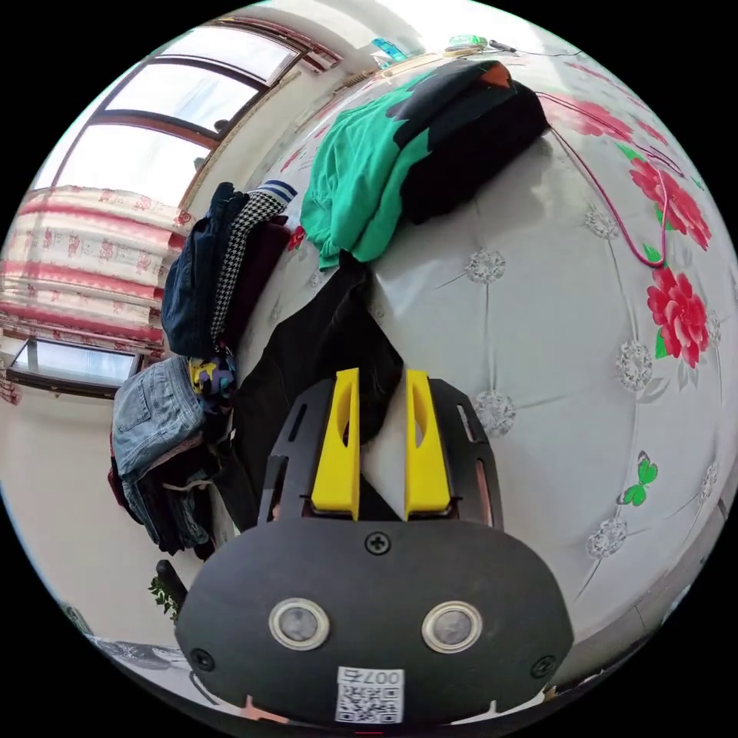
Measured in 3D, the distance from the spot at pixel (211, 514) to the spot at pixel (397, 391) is 1030 millimeters.
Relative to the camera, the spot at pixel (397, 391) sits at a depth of 191 millimeters.
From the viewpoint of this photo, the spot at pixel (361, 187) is 153 millimeters away.
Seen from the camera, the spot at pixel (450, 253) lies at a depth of 171 millimeters.
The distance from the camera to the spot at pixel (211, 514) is 674 millimeters.
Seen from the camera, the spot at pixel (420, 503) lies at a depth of 58 millimeters.
